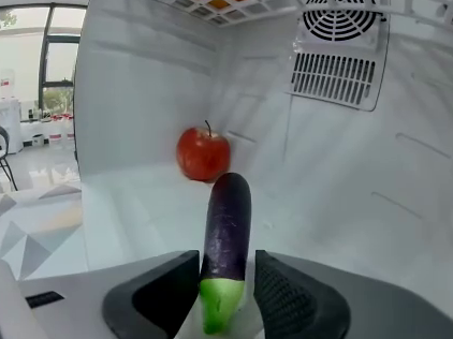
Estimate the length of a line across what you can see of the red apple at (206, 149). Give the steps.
Actual size ~ 7.8 cm
Endpoints: (183, 173), (221, 135)
Size in the image = sqrt((221 - 183)**2 + (173 - 135)**2) = 54 px
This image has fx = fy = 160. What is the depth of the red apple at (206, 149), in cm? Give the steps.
Distance from the camera = focal length * actual size / size in the image = 160 * 7.8 / 54 = 23.1 cm
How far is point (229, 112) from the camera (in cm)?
24.6
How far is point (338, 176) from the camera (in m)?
0.145
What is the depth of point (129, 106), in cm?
18.6
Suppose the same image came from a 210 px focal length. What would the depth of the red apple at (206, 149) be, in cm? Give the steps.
Distance from the camera = focal length * actual size / size in the image = 210 * 7.8 / 54 = 30.3 cm
